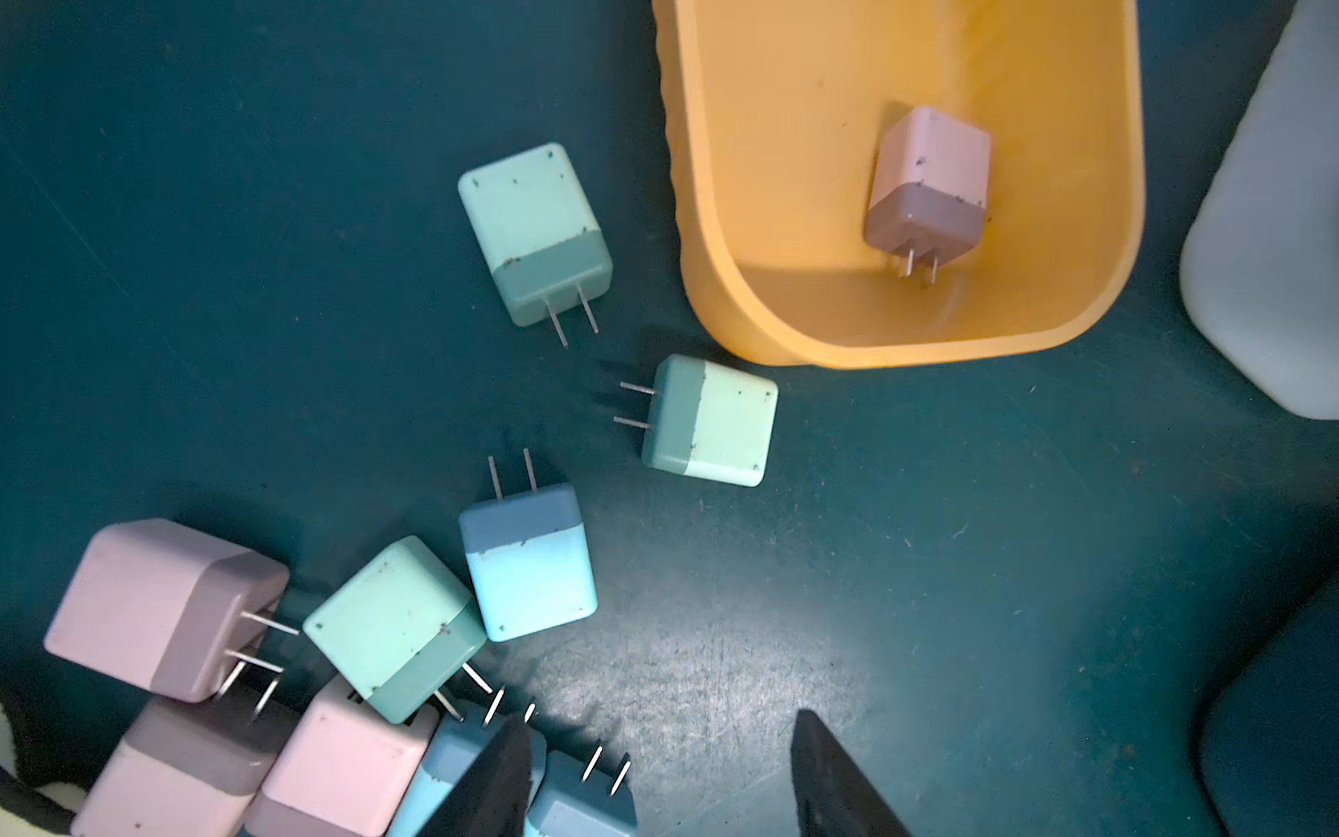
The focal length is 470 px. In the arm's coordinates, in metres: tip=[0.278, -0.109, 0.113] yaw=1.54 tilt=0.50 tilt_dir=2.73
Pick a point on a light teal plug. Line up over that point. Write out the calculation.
Light teal plug: pixel (532, 219)
Spot straight below the gripper: (612, 570)
Gap right in the picture ≈ -0.030 m
Gap up in the picture ≈ 0.123 m
Picture right, in the arm's axes = (cos(yaw), sin(yaw)) = (cos(1.54), sin(1.54)) = (0.031, 1.000)
Picture up, in the arm's axes = (-sin(yaw), cos(yaw)) = (-1.000, 0.031)
Move = gap right · picture right + gap up · picture up = -0.030 · (0.031, 1.000) + 0.123 · (-1.000, 0.031) = (-0.124, -0.026) m
Goal = tip + move = (0.278, -0.109) + (-0.124, -0.026) = (0.154, -0.135) m
Length of the move = √((-0.124)² + (-0.026)²) = 0.127 m
Lined up to begin with (within 0.02 m)? 0.127 ≥ 0.02, so no
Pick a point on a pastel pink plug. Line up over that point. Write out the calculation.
Pastel pink plug: pixel (346, 765)
Spot straight below the gripper: (612, 570)
Gap right in the picture ≈ -0.093 m
Gap up in the picture ≈ -0.050 m
Picture right, in the arm's axes = (cos(yaw), sin(yaw)) = (cos(1.54), sin(1.54)) = (0.031, 1.000)
Picture up, in the arm's axes = (-sin(yaw), cos(yaw)) = (-1.000, 0.031)
Move = gap right · picture right + gap up · picture up = -0.093 · (0.031, 1.000) + (-0.050) · (-1.000, 0.031) = (0.047, -0.095) m
Goal = tip + move = (0.278, -0.109) + (0.047, -0.095) = (0.325, -0.204) m
Length of the move = √(0.047² + (-0.095)²) = 0.106 m
Lined up to begin with (within 0.02 m)? 0.106 ≥ 0.02, so no
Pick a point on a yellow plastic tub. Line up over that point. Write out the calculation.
Yellow plastic tub: pixel (792, 79)
Spot straight below the gripper: (612, 570)
Gap right in the picture ≈ 0.078 m
Gap up in the picture ≈ 0.196 m
Picture right, in the arm's axes = (cos(yaw), sin(yaw)) = (cos(1.54), sin(1.54)) = (0.031, 1.000)
Picture up, in the arm's axes = (-sin(yaw), cos(yaw)) = (-1.000, 0.031)
Move = gap right · picture right + gap up · picture up = 0.078 · (0.031, 1.000) + 0.196 · (-1.000, 0.031) = (-0.194, 0.084) m
Goal = tip + move = (0.278, -0.109) + (-0.194, 0.084) = (0.084, -0.025) m
Length of the move = √((-0.194)² + 0.084²) = 0.211 m
Lined up to begin with (within 0.02 m)? 0.211 ≥ 0.02, so no
